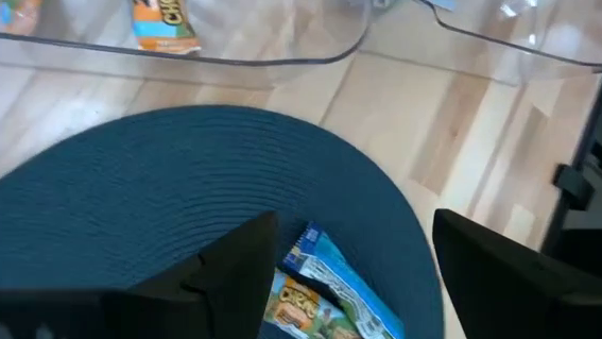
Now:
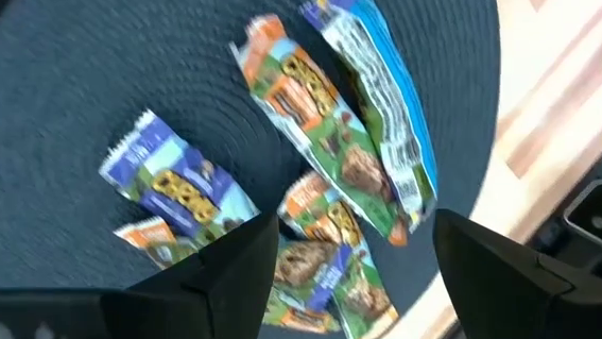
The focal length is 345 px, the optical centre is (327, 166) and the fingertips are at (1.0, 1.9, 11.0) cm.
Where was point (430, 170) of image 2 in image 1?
[395, 330]
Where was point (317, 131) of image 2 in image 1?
[310, 329]
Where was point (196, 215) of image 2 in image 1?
out of view
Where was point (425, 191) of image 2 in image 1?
out of view
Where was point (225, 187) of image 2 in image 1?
out of view
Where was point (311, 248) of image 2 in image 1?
out of view
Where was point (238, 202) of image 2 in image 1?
out of view
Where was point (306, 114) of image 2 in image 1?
[300, 321]
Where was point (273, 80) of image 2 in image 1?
[276, 307]
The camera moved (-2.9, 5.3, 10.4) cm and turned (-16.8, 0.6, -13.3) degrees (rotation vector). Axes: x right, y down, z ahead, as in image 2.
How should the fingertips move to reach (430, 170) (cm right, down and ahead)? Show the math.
Same point in image 1: (395, 330)
Lens distortion: small
With the camera's turn undone = (395, 330) rotated by (16.8, -0.6, 13.3) degrees = (360, 228)
Parallax in x = 360 − 430 = -70 px
Pixels from centre = 360 − 327 = 33 px
Depth = (focal length × move right − pixels from centre × move ahead) ÷ parallax = (345 × (-2.9) − 33 × 10.4) ÷ (-70) = (-1000.5 − 343.2) ÷ (-70) = -1343.7 ÷ (-70) = 19.2 cm
Right of the camera = (x − centre x) × depth ÷ focal length = (430 − 327) × 19.2 ÷ 345 = 5.7 cm
Down from the camera = (y − centre y) × depth ÷ focal length = (170 − 166) × 19.2 ÷ 345 = 0.2 cm
Offset = (right, down, depth) − fingertips = (5.7, 0.2, 19.2) − (1.0, 1.9, 11.0) = (4.7, -1.7, 8.2) cm
If I closed now, would that point be between the fingertips? no
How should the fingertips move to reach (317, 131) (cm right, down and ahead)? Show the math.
Same point in image 1: (310, 329)
Lens distortion: small
With the camera's turn undone = (310, 329) rotated by (16.8, -0.6, 13.3) degrees = (285, 211)
Parallax in y = 211 − 131 = 80 px
Pixels from centre = 211 − 166 = 45 px
Depth = (focal length × move down − pixels from centre × move ahead) ÷ parallax = (345 × 5.3 − 45 × 10.4) ÷ 80 = (1828.5 − 468) ÷ 80 = 1360.5 ÷ 80 = 17.0 cm
Right of the camera = (x − centre x) × depth ÷ focal length = (317 − 327) × 17.0 ÷ 345 = -0.5 cm
Down from the camera = (y − centre y) × depth ÷ focal length = (131 − 166) × 17.0 ÷ 345 = -1.7 cm
Offset = (right, down, depth) − fingertips = (-0.5, -1.7, 17.0) − (1.0, 1.9, 11.0) = (-1.5, -3.6, 6.0) cm
If I closed now, would that point be between the fingertips? no
